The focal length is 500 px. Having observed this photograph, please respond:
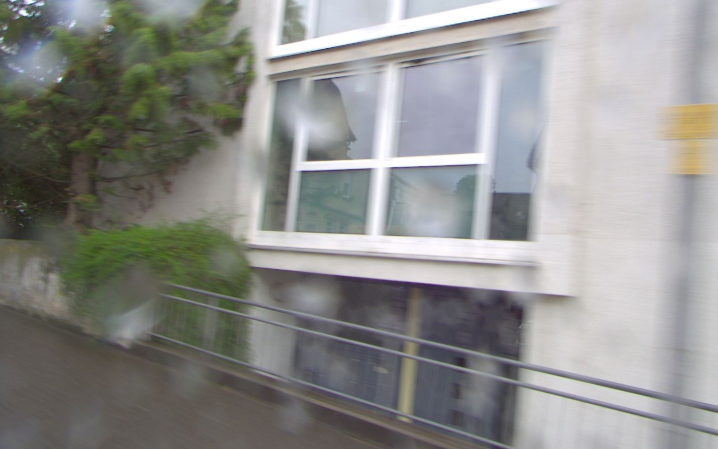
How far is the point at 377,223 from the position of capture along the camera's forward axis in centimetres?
648

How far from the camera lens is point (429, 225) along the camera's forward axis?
20.0 feet

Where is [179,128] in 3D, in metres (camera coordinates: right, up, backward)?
(-2.72, 1.40, -7.98)

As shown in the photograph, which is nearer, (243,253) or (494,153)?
(494,153)

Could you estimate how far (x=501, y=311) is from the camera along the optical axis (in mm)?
6408

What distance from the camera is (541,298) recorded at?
5.22 m

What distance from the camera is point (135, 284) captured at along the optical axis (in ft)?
20.6

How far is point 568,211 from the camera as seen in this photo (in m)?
5.05

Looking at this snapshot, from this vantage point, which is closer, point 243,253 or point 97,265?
point 97,265

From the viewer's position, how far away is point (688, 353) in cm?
267

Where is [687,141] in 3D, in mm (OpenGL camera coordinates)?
(1955, 478, -2851)

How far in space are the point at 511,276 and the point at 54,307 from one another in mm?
6386

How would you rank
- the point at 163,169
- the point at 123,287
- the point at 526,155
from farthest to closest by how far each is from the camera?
the point at 163,169 > the point at 123,287 > the point at 526,155

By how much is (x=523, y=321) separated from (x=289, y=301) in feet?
14.6

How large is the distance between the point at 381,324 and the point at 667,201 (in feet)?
17.8

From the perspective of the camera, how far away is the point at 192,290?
6660mm

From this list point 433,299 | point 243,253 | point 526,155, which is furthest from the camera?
point 243,253

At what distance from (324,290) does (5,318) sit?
15.4ft

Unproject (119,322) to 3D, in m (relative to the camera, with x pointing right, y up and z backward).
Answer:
(-2.92, -1.16, -6.27)

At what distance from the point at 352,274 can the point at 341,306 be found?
3149 millimetres

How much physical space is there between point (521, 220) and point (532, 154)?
721 millimetres

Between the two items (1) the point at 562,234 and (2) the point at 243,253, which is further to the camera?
(2) the point at 243,253

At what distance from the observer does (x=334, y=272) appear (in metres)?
6.60
